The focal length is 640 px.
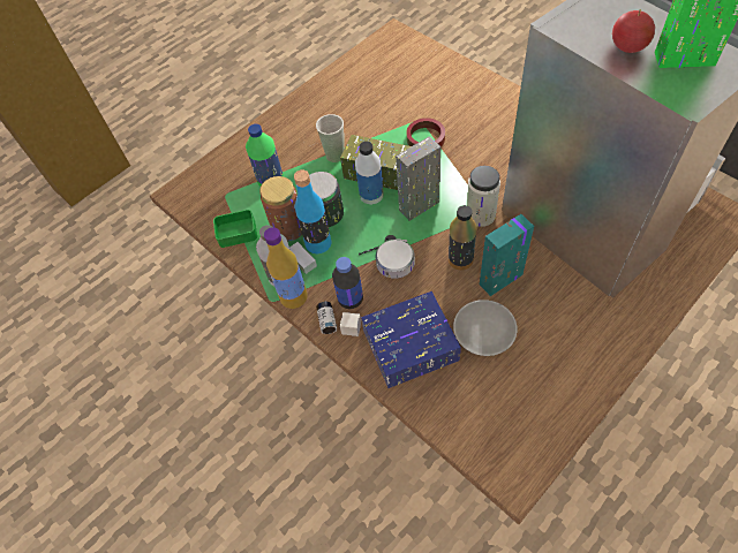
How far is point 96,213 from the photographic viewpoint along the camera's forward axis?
2.503 meters

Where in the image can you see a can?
(394, 258)

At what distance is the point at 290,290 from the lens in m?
1.312

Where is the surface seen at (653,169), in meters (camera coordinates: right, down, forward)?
(0.458, -0.172, 1.023)

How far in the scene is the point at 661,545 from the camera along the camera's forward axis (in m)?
1.715

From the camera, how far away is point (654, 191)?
3.443ft

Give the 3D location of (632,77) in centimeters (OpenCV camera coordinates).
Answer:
(40.1, -30.3, 96.7)

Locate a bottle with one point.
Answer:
(311,216)

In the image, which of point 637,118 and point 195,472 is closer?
point 637,118

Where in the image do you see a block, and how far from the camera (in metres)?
(351, 324), 1.299 metres

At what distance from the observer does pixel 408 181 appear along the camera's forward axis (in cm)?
135.7

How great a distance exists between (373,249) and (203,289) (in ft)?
3.396

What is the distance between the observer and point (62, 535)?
6.097ft

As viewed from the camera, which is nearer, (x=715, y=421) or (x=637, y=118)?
(x=637, y=118)

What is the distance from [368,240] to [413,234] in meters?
0.103

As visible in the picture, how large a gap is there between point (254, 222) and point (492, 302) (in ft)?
1.884

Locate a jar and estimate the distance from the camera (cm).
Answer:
(280, 206), 136.0 cm

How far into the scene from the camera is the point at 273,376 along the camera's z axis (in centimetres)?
207.3

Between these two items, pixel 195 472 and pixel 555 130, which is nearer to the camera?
pixel 555 130

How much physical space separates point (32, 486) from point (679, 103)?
6.538 ft

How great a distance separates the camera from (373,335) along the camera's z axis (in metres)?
1.255
